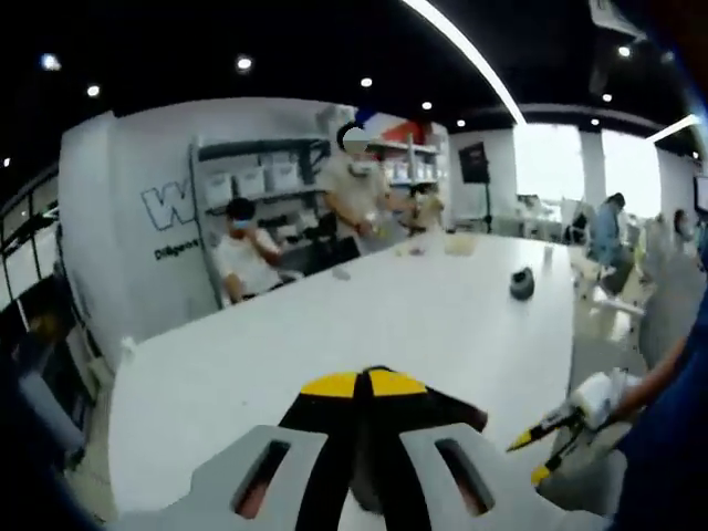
Tell me if the wall shelf @ (257, 145) is farther away than the point at (237, 240). yes
Tell me if the point at (214, 292) is farther away than the point at (362, 178). yes
Tell me if the point at (528, 106) is farther away than the point at (209, 175). yes
Tell me if the point at (162, 310) is farther away than the point at (183, 330). yes
The wall shelf @ (257, 145) from the point at (162, 310), distance? Give it in meters. 2.08
